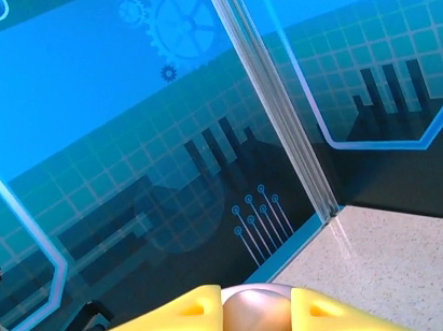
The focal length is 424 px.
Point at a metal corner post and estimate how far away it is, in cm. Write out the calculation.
Pixel: (251, 76)
Opposite edges: (240, 60), (266, 48)
Apparent size = sqrt((266 - 240)**2 + (60 - 48)**2) = 29 px
Actual size ~ 5.6 cm
Depth = focal length * actual size / apparent size = 424 * 5.6 / 29 = 81.9 cm
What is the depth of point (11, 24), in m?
0.620
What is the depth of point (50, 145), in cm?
65.3
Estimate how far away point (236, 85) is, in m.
0.846
